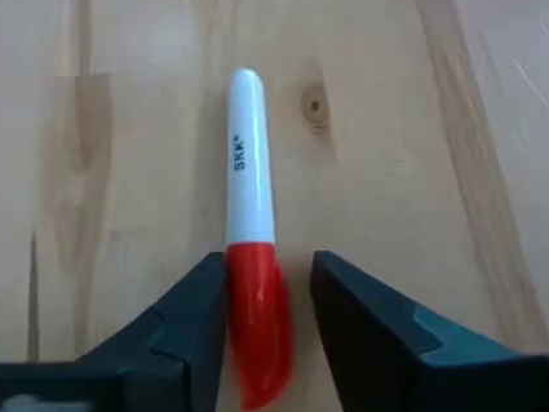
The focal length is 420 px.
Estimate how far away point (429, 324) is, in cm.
6.8
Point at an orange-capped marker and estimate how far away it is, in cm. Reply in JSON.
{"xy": [258, 296], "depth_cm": 8.8}
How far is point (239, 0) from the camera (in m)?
0.12
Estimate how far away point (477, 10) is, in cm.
11.4
